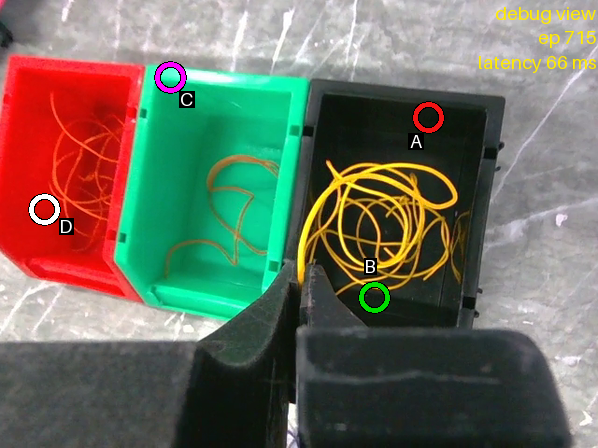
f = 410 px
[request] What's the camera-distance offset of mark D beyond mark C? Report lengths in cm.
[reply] 7.4
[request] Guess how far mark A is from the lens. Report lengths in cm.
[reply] 26.4
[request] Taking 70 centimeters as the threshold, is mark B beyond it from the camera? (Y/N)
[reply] N
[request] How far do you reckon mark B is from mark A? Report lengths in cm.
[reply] 14.4
